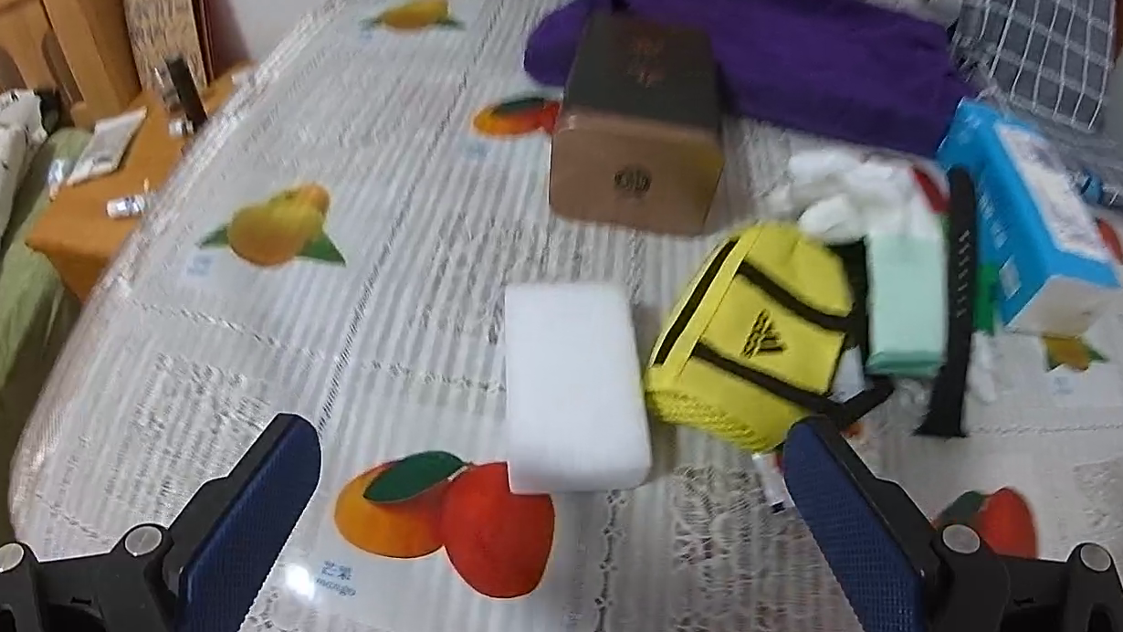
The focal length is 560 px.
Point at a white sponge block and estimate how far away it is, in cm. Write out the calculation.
Pixel: (574, 390)
Opposite edges: (505, 389), (640, 384)
Span in pixels = √((640 − 505)² + (389 − 384)²) = 135 px
Physical span ≈ 4.9 cm
Distance from the camera = focal length × physical span / span in pixels = 560 × 4.9 / 135 = 20.3 cm
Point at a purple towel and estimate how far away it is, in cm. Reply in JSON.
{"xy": [813, 60], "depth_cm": 41.7}
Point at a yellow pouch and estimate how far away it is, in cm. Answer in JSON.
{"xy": [747, 352], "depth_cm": 22.2}
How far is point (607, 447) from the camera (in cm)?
18.6
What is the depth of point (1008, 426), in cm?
21.5
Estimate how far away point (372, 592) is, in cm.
17.2
